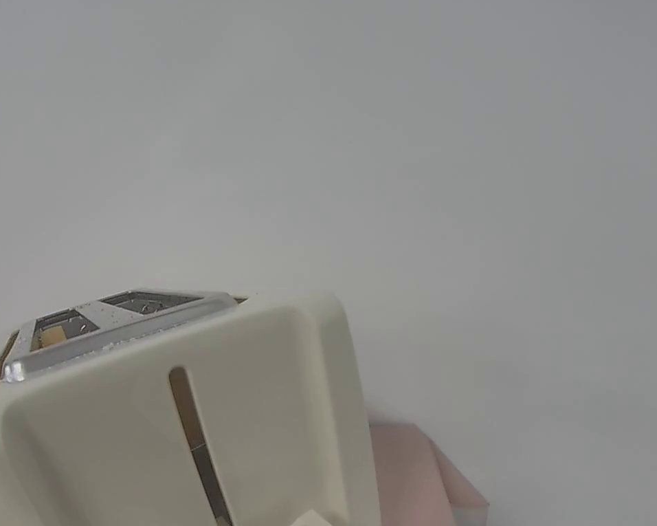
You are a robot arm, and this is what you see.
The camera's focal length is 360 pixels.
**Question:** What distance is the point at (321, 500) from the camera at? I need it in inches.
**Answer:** 3.9 in.

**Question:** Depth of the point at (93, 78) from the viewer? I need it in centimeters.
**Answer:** 27.0 cm.

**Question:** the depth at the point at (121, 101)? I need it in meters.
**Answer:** 0.271 m.

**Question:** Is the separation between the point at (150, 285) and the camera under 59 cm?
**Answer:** Yes.

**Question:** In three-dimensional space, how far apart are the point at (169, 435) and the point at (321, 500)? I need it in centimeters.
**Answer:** 5.9 cm.

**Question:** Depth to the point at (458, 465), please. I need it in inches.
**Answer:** 11.7 in.

